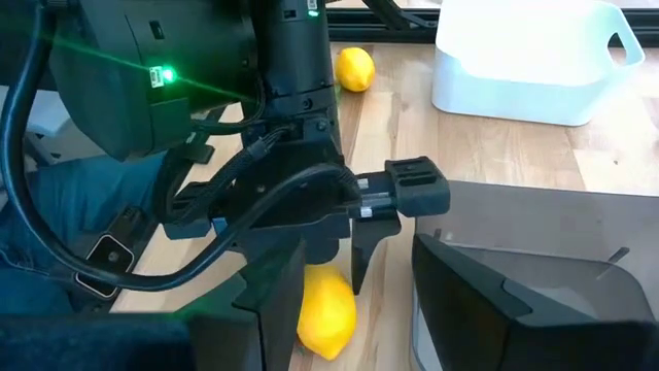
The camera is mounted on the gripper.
Prompt: fingertips to the lemon located at (355, 66), forward component along the gripper's pointing direction only?
(a) 35 cm
(b) 61 cm
Response: a

Prompt: What is the up/down distance the TCP must travel in the tool frame to align with the lemon located at (355, 66)?
(a) down by 5 cm
(b) up by 5 cm
Response: b

